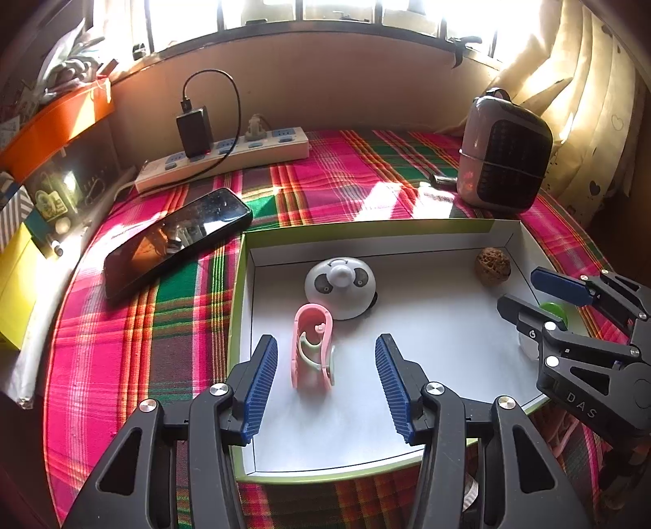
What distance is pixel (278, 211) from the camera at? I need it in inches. The camera is 9.1 in from pixel (278, 211).
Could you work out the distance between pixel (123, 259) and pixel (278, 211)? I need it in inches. 6.4 in or so.
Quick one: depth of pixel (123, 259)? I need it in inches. The camera is 7.1 in from pixel (123, 259).
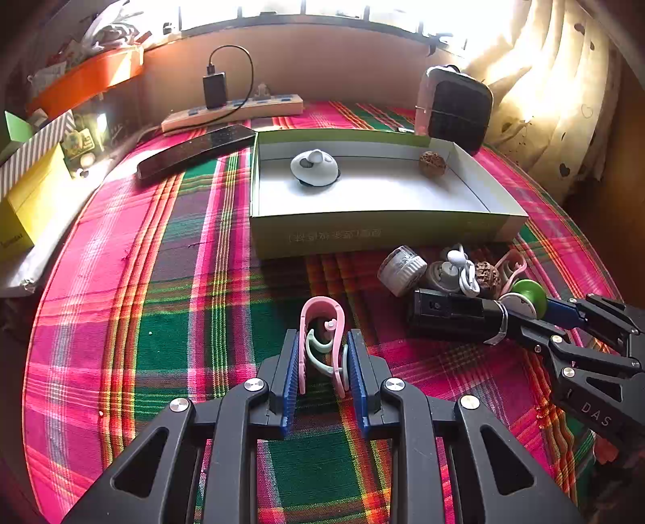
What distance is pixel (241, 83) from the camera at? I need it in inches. The camera is 16.0 in from pixel (241, 83).
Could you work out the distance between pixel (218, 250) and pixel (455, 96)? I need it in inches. 13.7 in or so.
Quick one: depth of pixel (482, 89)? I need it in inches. The camera is 8.7 in from pixel (482, 89).
